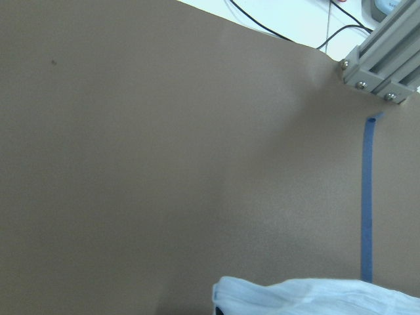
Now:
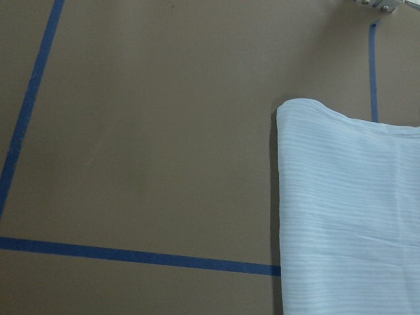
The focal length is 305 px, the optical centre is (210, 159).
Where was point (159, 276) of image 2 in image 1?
out of view
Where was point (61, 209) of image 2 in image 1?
out of view
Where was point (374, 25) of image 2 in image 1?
[372, 119]
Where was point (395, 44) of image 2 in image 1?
[404, 151]
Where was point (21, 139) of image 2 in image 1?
out of view
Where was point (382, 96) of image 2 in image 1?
[382, 233]
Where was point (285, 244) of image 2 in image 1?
out of view
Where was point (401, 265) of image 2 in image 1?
out of view
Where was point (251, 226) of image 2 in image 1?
out of view
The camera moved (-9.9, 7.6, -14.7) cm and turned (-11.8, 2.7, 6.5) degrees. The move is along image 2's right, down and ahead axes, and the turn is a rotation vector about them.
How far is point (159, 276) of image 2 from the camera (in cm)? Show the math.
Match in image 1: out of view, so can't triangulate
Depth ≈ 28.1 cm
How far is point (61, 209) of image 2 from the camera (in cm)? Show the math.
Match in image 1: out of view, so can't triangulate
Depth ≈ 27.5 cm
